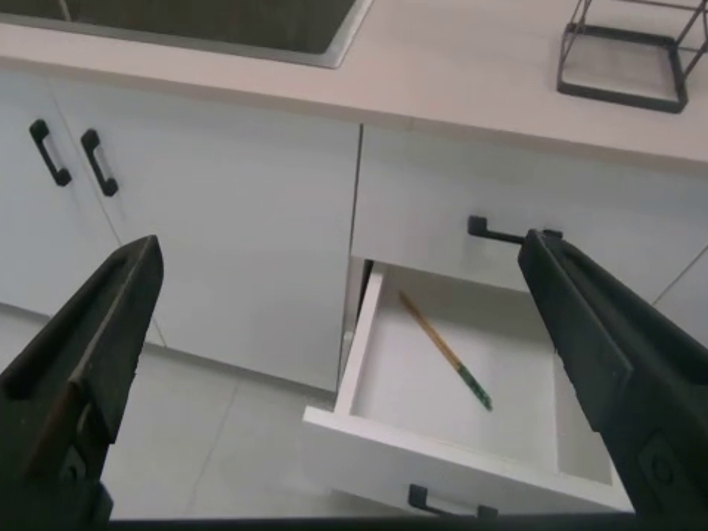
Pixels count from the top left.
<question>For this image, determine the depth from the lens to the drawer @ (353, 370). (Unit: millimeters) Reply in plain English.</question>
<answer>The distance between the lens and the drawer @ (353, 370) is 599 mm.</answer>
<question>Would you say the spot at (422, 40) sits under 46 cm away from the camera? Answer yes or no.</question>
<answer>No.</answer>
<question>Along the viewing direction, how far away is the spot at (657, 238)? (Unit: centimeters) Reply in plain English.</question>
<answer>The distance from the camera to the spot at (657, 238) is 54.8 cm.</answer>
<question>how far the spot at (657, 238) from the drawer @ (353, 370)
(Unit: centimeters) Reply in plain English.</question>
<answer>Straight-line distance, the spot at (657, 238) to the drawer @ (353, 370): 36.7 cm.</answer>
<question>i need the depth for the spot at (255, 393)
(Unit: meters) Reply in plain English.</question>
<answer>Measured from the camera, the spot at (255, 393) is 1.095 m away.</answer>
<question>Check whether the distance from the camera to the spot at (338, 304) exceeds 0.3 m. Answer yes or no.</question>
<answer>Yes.</answer>
